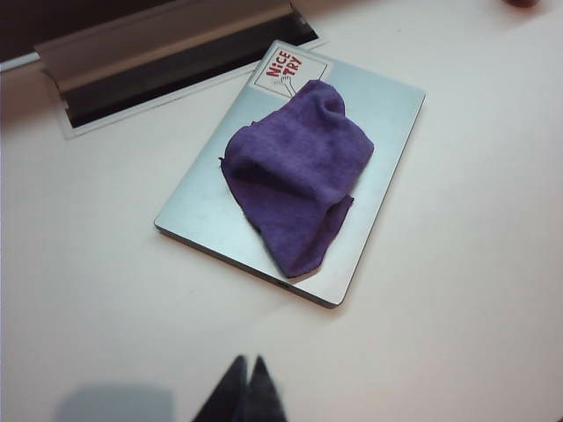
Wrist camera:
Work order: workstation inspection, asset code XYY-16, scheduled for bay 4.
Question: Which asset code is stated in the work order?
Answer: The asset code stated in the work order is XYY-16.

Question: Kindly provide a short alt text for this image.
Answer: A purple cloth rests on a closed silver laptop on a white table.

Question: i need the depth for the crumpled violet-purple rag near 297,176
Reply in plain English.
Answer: That's 40.7 cm.

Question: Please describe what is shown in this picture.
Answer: A crumpled purple cloth lies on a closed silver laptop bearing a "Nice Try" sticker, on a white table with a dark, open recess beside the laptop.

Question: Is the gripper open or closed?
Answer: It appears to be closed.

